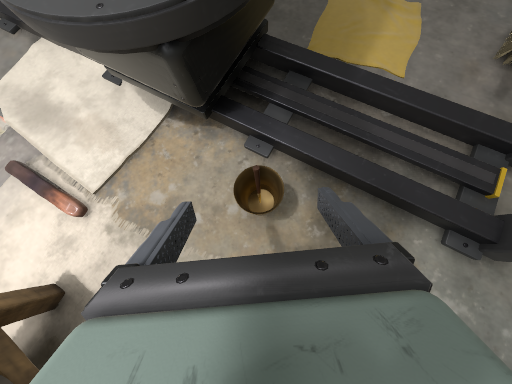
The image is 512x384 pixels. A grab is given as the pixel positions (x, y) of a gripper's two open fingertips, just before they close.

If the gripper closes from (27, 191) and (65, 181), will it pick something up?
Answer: Yes

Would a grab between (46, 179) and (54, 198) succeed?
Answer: No

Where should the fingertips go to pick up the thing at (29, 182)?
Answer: [[41, 199], [58, 178]]

